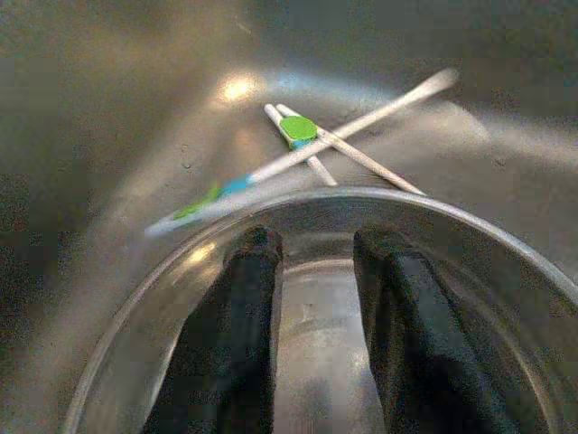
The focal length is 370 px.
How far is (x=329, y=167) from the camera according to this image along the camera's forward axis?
231 mm

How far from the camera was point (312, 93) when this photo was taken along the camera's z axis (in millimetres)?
250

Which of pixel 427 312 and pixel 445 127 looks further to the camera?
pixel 445 127

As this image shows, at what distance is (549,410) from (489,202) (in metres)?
0.120

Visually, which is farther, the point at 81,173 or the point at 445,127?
the point at 445,127

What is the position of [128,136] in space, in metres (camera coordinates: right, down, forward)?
(-0.094, -0.043, 0.211)

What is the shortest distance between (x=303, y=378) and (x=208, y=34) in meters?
0.203

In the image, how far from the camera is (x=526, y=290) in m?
0.130

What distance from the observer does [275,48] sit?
24.2 cm

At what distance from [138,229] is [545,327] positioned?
20.1cm

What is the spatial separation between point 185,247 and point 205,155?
10.6cm

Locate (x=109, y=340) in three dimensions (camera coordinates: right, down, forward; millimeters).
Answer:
(-62, 44, 123)

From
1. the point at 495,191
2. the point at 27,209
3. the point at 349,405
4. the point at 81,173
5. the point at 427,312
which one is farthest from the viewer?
the point at 495,191

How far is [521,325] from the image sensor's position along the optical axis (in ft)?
0.435

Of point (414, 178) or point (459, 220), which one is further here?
point (414, 178)

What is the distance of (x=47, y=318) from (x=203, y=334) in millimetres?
167

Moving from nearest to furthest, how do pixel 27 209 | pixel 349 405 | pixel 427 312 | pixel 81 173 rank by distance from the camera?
pixel 427 312 → pixel 349 405 → pixel 27 209 → pixel 81 173

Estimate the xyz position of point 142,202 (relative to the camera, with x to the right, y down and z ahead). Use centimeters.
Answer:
(-9.0, -0.6, 22.0)

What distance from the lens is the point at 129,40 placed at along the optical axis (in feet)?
0.632

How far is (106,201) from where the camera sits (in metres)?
0.207

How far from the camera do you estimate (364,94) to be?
0.239 metres

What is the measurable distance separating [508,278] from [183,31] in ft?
0.697

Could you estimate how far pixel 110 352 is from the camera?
0.121m
